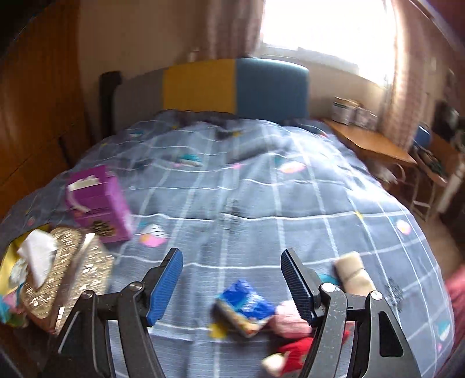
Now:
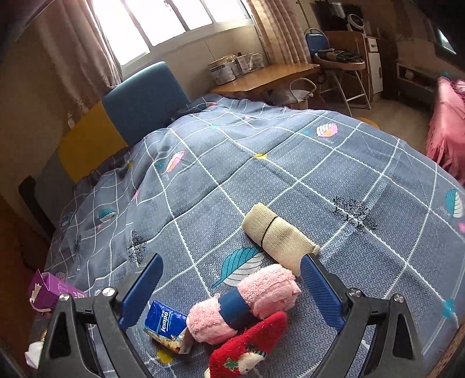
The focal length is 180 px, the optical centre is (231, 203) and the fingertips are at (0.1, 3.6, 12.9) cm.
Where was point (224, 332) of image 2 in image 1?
[307, 331]
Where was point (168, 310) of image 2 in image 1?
[256, 294]
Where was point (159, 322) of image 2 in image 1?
[242, 300]
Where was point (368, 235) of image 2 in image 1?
[395, 313]
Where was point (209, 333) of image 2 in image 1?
[296, 328]
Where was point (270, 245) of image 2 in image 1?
[352, 284]
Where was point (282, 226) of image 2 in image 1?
[365, 277]
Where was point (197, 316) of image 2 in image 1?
[292, 311]
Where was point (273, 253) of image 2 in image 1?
[350, 290]
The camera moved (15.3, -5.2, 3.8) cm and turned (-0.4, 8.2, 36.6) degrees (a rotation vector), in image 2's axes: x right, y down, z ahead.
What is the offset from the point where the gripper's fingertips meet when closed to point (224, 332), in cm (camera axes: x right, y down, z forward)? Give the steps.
Match in image 1: (307, 331)
Lens distortion: too large to triangulate
Depth ≈ 14.8 cm
Right of the camera ≈ -0.7 cm
Down from the camera ≈ 13.1 cm
Offset = (right, down, depth) - fingertips = (-0.7, 13.1, 14.8) - (0.1, 3.6, 12.9) = (-0.8, 9.5, 1.9) cm
Would closing now pinch that exact spot? no
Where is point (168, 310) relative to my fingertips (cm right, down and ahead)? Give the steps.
Match in image 1: (256, 294)
Lens distortion: too large to triangulate
Depth ≈ 19.0 cm
Right of the camera ≈ -8.1 cm
Down from the camera ≈ 13.8 cm
Offset = (right, down, depth) - fingertips = (-8.1, 13.8, 19.0) - (0.1, 3.6, 12.9) = (-8.2, 10.2, 6.1) cm
Would closing now pinch that exact spot? no
